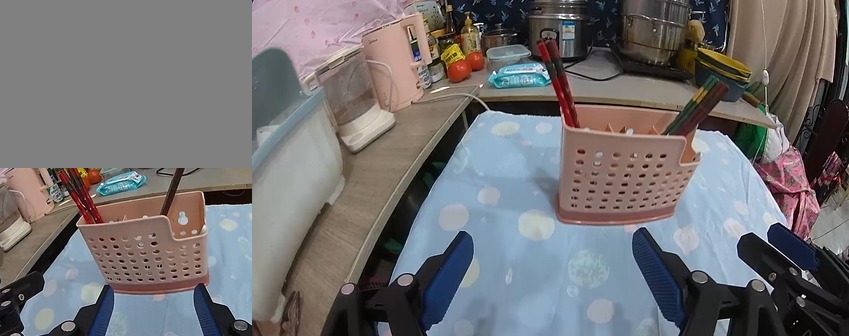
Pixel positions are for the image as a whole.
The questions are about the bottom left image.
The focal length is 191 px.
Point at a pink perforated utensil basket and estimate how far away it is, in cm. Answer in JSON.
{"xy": [149, 250], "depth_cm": 26.8}
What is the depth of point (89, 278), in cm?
37.8
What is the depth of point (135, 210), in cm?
30.2
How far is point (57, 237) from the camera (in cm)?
54.9
